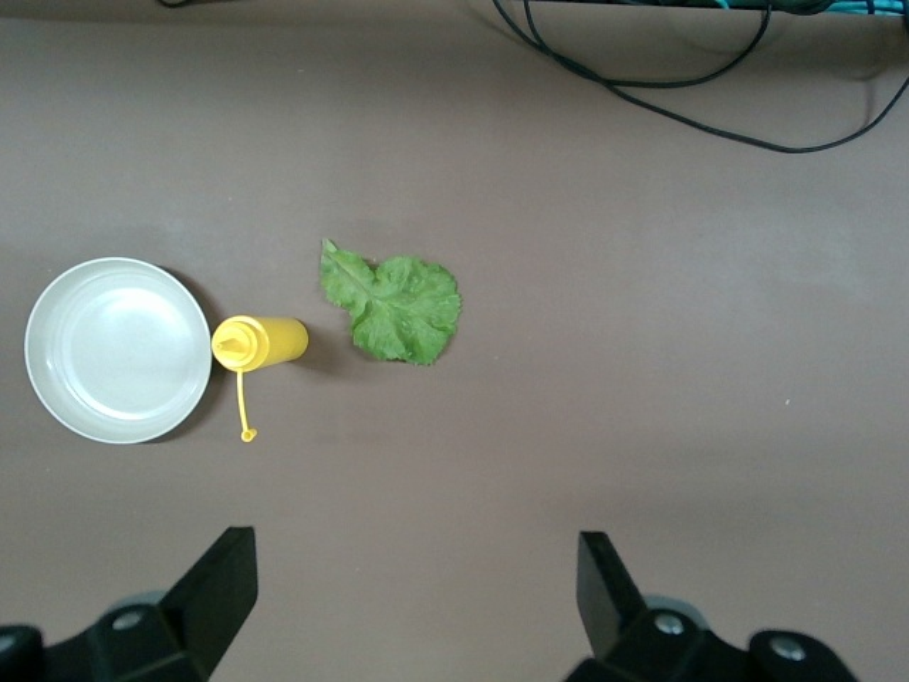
Query: Does the extended centerline of the gripper come within 2.9 cm of the lettuce at (399, 306)?
a: No
b: Yes
Result: a
Query: What forward advance puts the fingertips level with the lettuce at (399, 306)?
a: 27.5 cm
b: 43.5 cm
Result: b
